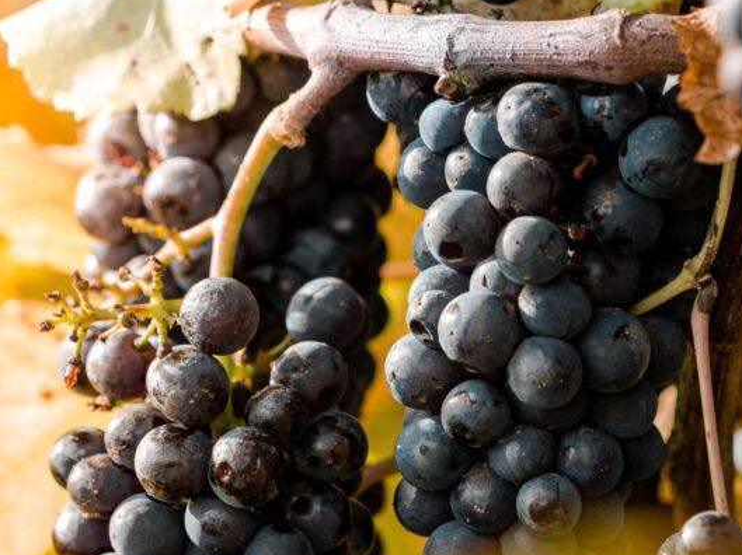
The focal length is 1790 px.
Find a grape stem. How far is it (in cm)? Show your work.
Location: (470, 41)
Endpoints: (246, 32), (680, 49)
Apparent size = sqrt((680 - 246)^2 + (49 - 32)^2) = 434 px
Actual size ≈ 7.0 cm
Depth = focal length * actual size / apparent size = 1790 * 7.0 / 434 = 28.9 cm
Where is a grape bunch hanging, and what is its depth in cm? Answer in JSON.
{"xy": [234, 456], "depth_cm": 29.4}
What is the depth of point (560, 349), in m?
0.28
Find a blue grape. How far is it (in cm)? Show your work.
Location: (620, 215)
Endpoints: (587, 187), (652, 243)
Apparent size = sqrt((652 - 587)^2 + (243 - 187)^2) = 86 px
Actual size ≈ 1.4 cm
Depth = focal length * actual size / apparent size = 1790 * 1.4 / 86 = 29.1 cm
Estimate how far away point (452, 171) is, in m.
0.29
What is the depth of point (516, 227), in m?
0.28
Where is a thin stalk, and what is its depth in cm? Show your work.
Location: (707, 391)
Endpoints: (707, 276), (718, 509)
Apparent size = sqrt((718 - 707)^2 + (509 - 276)^2) = 233 px
Actual size ≈ 3.8 cm
Depth = focal length * actual size / apparent size = 1790 * 3.8 / 233 = 29.2 cm
